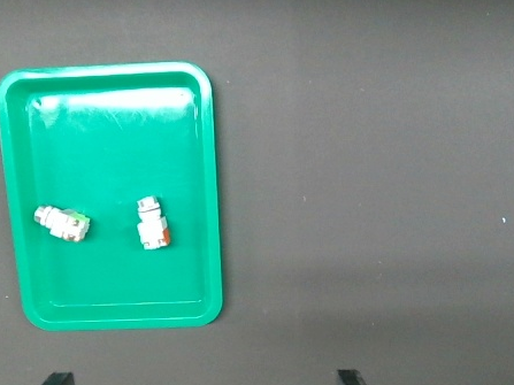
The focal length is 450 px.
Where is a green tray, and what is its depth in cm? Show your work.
Location: (98, 138)
Edges: (102, 65), (116, 328)
Span in the image = sqrt((116 - 102)^2 + (328 - 65)^2) = 263 px
Actual span ≈ 33.2 cm
Depth = focal length * actual span / span in the image = 450 * 33.2 / 263 = 56.8 cm
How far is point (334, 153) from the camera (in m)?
0.570
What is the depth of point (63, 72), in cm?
53.8
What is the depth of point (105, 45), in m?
0.554
